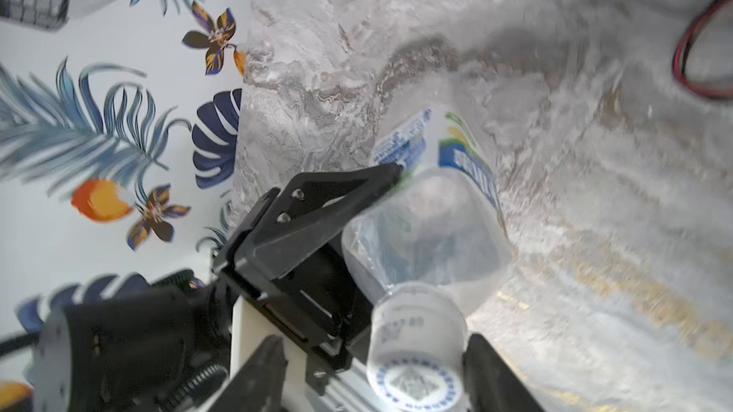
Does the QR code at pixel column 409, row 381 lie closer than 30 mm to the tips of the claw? yes
